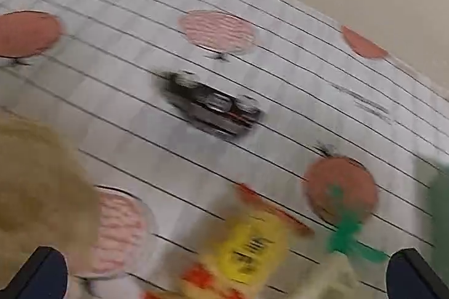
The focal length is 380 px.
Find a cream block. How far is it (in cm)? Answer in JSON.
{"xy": [325, 293], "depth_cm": 20.3}
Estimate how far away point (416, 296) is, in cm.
8.6
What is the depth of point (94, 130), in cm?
24.7
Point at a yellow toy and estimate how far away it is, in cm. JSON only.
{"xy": [245, 256], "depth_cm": 20.3}
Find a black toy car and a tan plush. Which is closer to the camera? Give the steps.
Black toy car: pixel (211, 105), depth ~ 25.3 cm
Tan plush: pixel (17, 194), depth ~ 14.4 cm
Depths: 14.4 < 25.3
Closer: tan plush
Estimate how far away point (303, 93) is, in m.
0.33
